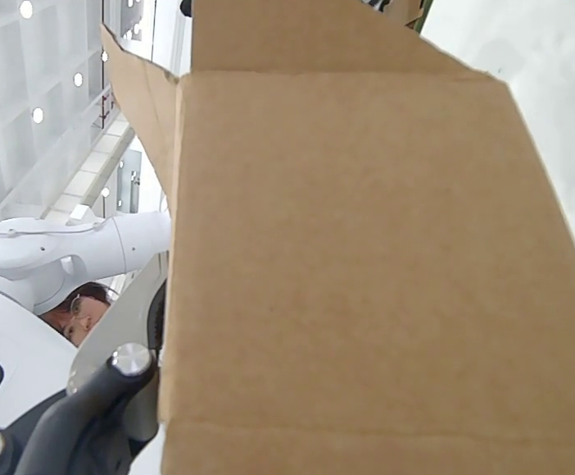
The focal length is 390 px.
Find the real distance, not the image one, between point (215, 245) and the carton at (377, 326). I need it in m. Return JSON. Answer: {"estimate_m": 0.031}
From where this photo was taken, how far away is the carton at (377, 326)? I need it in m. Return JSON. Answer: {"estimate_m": 0.069}
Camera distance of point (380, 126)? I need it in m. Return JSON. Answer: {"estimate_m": 0.092}
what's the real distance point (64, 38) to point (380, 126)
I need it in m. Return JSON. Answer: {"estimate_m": 7.117}
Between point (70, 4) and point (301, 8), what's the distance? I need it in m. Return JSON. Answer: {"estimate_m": 7.279}
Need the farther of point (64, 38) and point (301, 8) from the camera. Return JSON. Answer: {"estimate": "point (64, 38)"}
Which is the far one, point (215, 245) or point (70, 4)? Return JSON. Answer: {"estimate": "point (70, 4)"}
